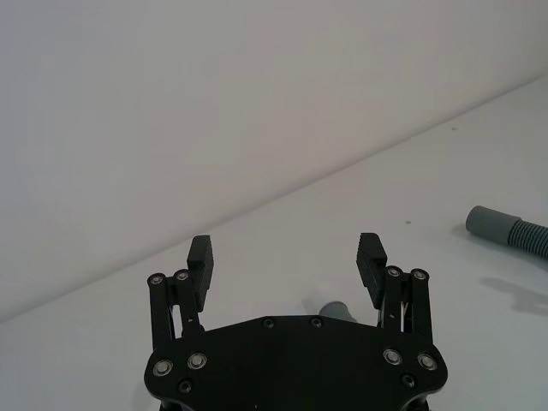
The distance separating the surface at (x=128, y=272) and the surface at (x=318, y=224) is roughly ten inches.
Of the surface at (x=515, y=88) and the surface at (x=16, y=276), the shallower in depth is the surface at (x=16, y=276).
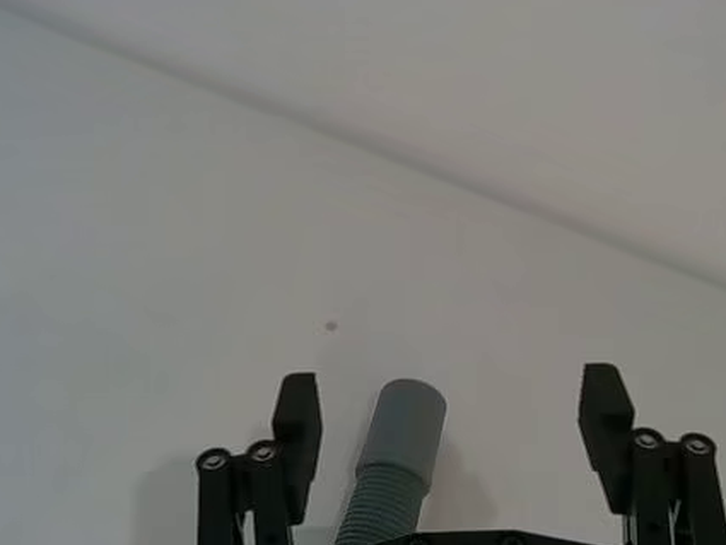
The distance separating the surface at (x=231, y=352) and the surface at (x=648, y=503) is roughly nine inches.
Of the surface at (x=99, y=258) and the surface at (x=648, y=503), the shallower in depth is the surface at (x=648, y=503).
